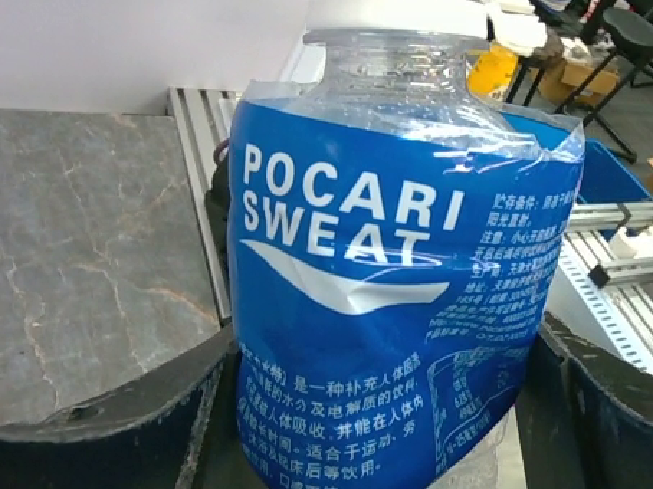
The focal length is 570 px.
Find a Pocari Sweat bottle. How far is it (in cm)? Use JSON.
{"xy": [399, 219], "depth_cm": 7.8}
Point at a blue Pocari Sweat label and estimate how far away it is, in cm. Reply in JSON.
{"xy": [394, 259], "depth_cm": 7.9}
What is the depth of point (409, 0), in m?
0.084
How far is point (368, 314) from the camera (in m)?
0.081
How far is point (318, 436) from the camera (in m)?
0.087
